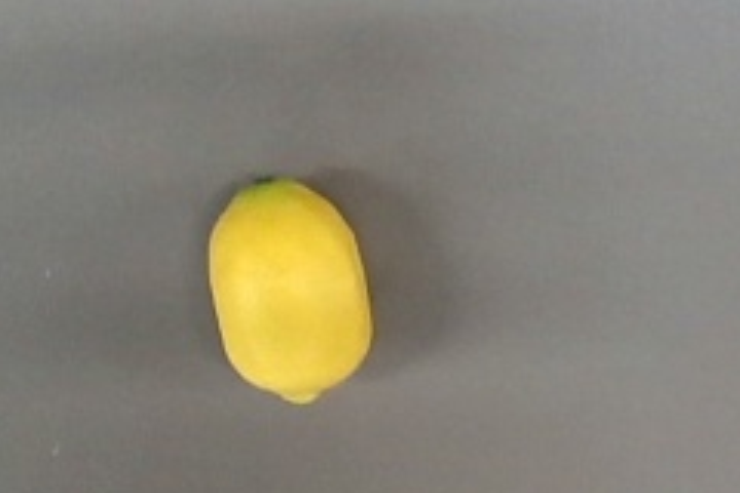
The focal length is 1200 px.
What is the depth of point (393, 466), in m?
0.536
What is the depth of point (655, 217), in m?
0.501
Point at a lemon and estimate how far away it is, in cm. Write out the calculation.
Pixel: (288, 288)
Edges: (271, 181), (308, 403)
Span in pixels = √((308 − 271)² + (403 − 181)²) = 225 px
Actual span ≈ 9.0 cm
Distance from the camera = focal length × actual span ÷ span in pixels = 1200 × 9.0 ÷ 225 = 48.0 cm
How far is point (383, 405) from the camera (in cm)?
52.7
